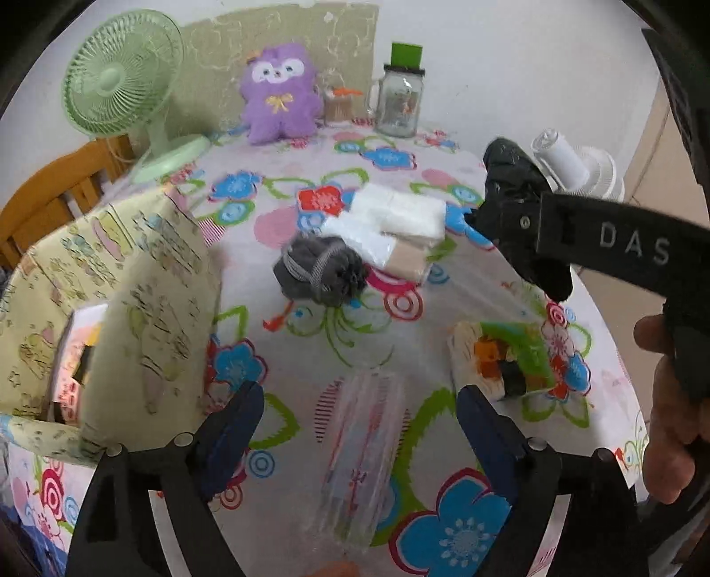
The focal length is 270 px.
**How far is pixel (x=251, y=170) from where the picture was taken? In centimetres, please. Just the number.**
32.2

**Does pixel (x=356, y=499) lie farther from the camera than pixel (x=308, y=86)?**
No

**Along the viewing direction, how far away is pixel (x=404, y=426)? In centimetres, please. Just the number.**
15.3

